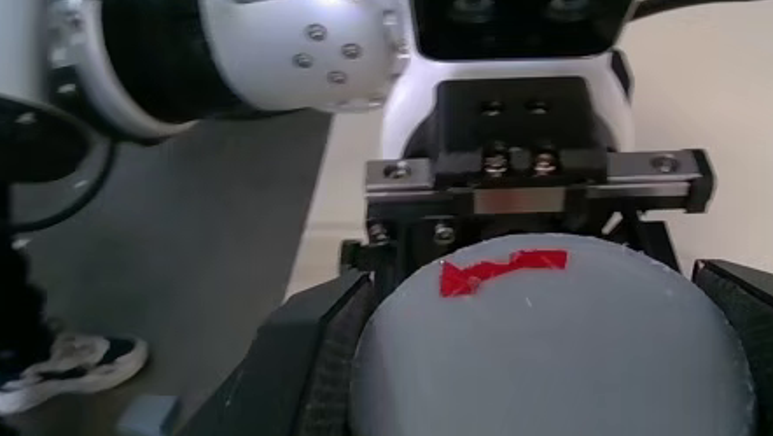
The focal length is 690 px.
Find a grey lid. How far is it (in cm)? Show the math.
Location: (555, 421)
Edges: (354, 415), (752, 415)
Size in the image = 752 - 354 = 398 px
True size ≈ 4.4 cm
Depth = focal length · true size / size in the image = 690 · 4.4 / 398 = 7.6 cm
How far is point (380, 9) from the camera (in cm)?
20.7
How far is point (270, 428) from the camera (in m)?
0.063
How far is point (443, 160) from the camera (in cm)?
13.8
